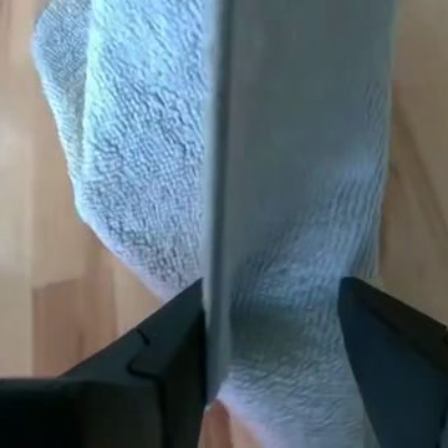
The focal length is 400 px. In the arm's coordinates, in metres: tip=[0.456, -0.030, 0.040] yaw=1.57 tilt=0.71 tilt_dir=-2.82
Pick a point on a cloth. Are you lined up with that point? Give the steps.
Cloth: pixel (281, 212)
Going straight down, the gripper lands at: (289, 302)
Offset right in the image: about 0.000 m
Offset up in the image: about 0.026 m
Image right, in the arm's axes = (cos(yaw), sin(yaw)) = (cos(1.57), sin(1.57)) = (0.001, 1.000)
Image up, in the arm's axes = (-sin(yaw), cos(yaw)) = (-1.000, 0.001)
Move = offset right * image right + offset up * image up = 0.000 * (0.001, 1.000) + 0.026 * (-1.000, 0.001) = (-0.026, 0.000) m
Goal = tip + move = (0.456, -0.030) + (-0.026, 0.000) = (0.430, -0.030) m
Length of the move = sqrt((-0.026)^2 + 0.000^2) = 0.026 m
Lined up (within 0.02 m)? 0.026 >= 0.02, so no
